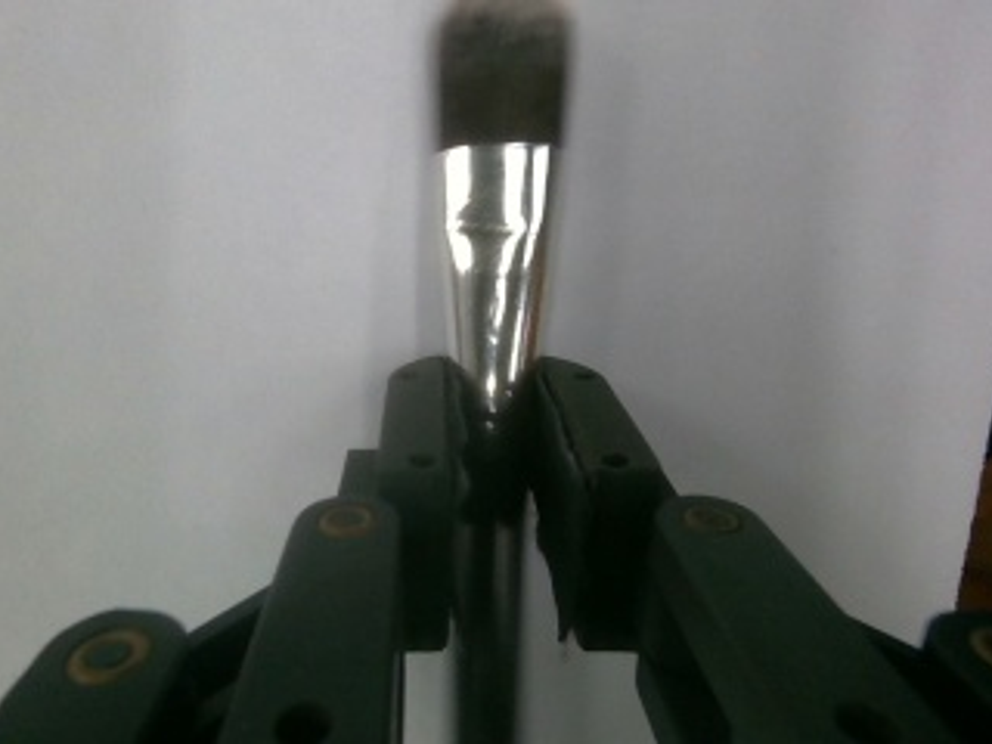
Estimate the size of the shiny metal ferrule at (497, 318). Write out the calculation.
True size ≈ 3.5 cm
Endpoints: (497, 144), (497, 413)
Size in pixels = 413 − 144 = 269 px
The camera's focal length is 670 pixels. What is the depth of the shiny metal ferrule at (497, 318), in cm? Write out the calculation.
Depth = focal length × true size / size in pixels = 670 × 3.5 / 269 = 8.7 cm
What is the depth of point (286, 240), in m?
0.105
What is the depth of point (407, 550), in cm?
7.3
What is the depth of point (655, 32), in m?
0.104
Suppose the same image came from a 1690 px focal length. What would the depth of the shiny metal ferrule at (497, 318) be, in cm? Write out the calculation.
Depth = focal length × true size / size in pixels = 1690 × 3.5 / 269 = 22.0 cm
